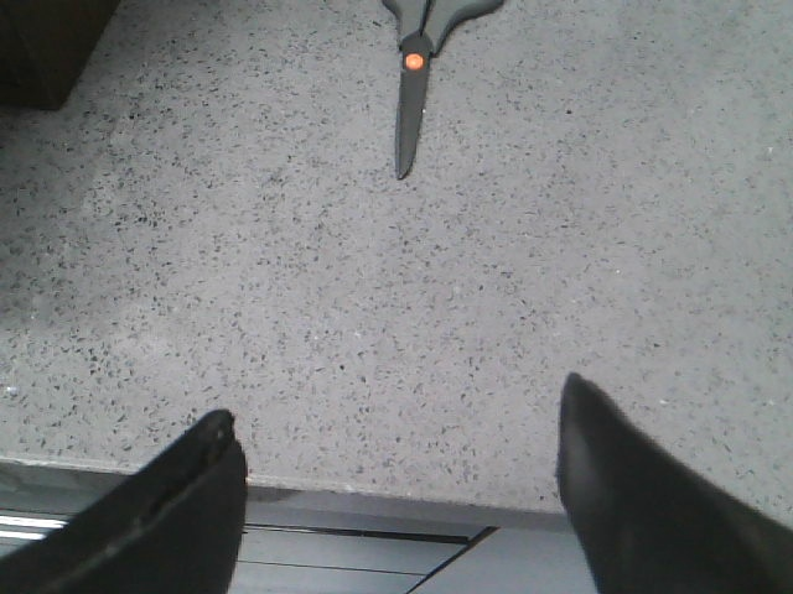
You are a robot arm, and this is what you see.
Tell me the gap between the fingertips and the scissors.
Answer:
Approx. 30.9 centimeters.
